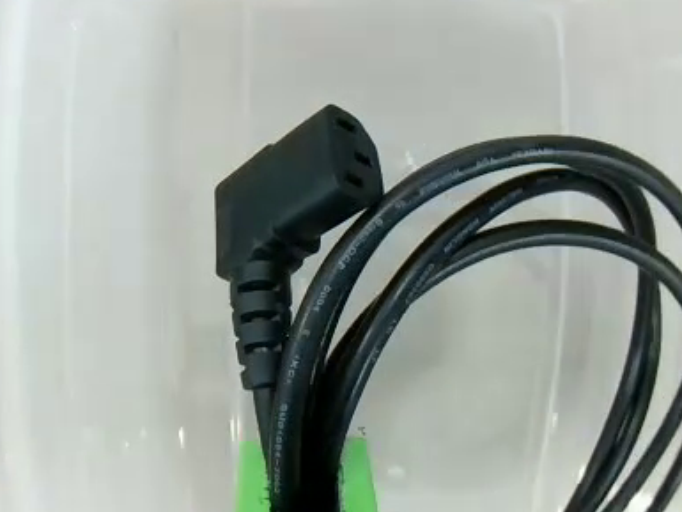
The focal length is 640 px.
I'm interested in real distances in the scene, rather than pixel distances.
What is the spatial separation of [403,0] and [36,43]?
0.14 meters

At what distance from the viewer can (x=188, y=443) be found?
0.23 metres

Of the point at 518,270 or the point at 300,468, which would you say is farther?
the point at 518,270

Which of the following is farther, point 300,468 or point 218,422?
point 218,422

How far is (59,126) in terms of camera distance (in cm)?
13.9

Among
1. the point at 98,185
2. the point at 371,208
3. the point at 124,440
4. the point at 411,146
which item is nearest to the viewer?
the point at 371,208

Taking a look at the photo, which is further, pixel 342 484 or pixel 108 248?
pixel 108 248

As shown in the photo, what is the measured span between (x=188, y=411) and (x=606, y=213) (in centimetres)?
16.8

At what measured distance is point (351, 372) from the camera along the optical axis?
0.13m

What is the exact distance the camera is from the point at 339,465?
13.1cm

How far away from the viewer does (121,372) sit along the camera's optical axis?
0.663ft

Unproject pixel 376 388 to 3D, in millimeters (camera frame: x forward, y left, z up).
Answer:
(236, -14, -50)

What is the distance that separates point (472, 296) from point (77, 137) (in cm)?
14.9

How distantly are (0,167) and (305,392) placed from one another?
0.08 m

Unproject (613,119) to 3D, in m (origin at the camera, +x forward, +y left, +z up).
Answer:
(0.226, -0.104, 0.054)

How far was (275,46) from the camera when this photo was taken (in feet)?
0.72

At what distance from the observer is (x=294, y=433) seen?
4.88 inches

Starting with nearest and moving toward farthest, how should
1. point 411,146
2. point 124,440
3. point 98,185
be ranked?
point 98,185 < point 124,440 < point 411,146

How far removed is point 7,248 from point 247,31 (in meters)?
0.13

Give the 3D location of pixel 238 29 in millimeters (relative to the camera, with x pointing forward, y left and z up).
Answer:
(218, 36, 82)

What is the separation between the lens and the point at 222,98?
0.722 ft

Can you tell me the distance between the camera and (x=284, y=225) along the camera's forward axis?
125mm

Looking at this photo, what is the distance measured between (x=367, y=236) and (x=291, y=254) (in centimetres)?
1.7
